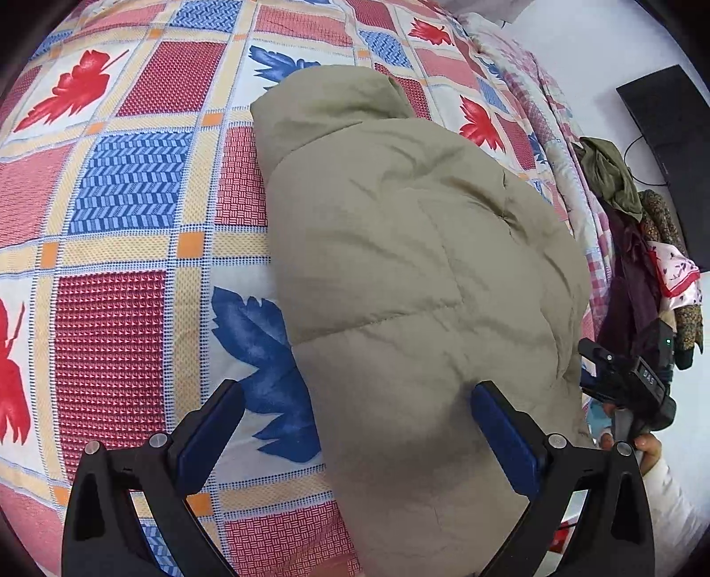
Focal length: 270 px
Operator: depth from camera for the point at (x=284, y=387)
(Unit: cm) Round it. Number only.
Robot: 17
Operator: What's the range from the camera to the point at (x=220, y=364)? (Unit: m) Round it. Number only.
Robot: 0.16
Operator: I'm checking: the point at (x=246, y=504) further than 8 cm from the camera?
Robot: yep
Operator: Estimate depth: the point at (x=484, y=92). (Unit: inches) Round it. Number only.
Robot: 16
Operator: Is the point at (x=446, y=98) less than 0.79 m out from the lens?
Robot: yep
